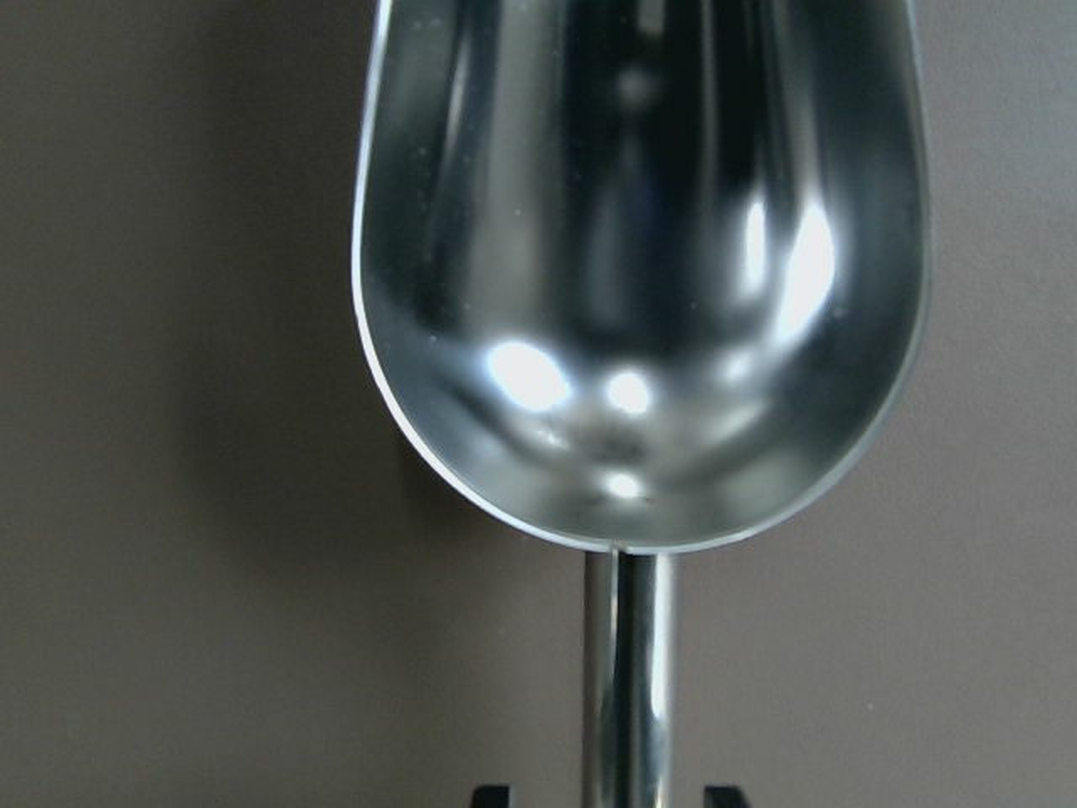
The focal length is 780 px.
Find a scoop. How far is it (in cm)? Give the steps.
Pixel: (641, 217)
Endpoints: (387, 403), (892, 403)
Span in pixels = 892 − 387 = 505 px
Real span ≈ 8.9 cm
Distance = focal length × real span ÷ span in pixels = 780 × 8.9 ÷ 505 = 13.7 cm
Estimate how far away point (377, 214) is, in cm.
13.2
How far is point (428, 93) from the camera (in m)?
0.131
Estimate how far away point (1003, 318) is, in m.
0.175
